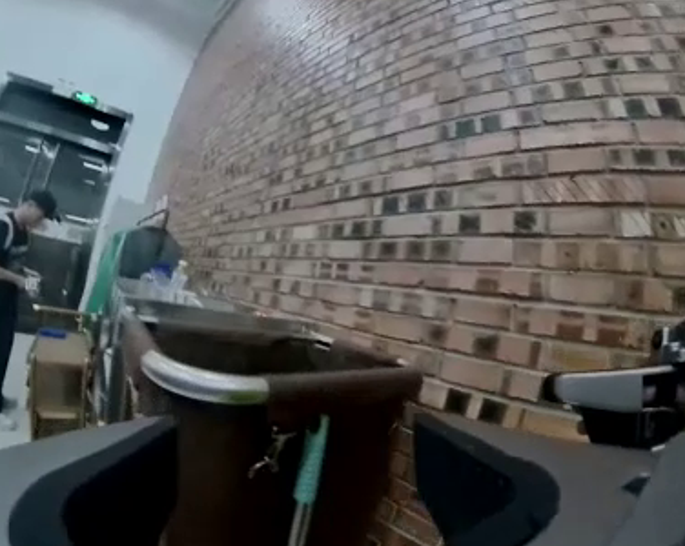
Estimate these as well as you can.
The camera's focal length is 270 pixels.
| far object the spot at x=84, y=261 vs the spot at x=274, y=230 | spot at x=84, y=261 |
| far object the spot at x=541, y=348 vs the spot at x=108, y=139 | spot at x=108, y=139 |
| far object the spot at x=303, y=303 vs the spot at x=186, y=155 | spot at x=186, y=155 |
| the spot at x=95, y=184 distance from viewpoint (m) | 2.65 |
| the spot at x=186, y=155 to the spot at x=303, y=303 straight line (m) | 2.09 |
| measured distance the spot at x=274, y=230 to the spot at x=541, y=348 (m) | 0.87 |
